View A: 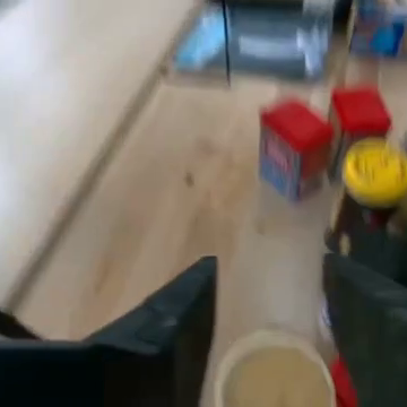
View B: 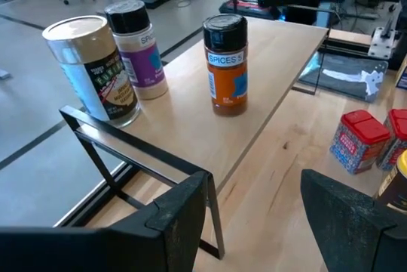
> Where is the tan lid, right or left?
left
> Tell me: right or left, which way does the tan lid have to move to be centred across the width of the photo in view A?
left
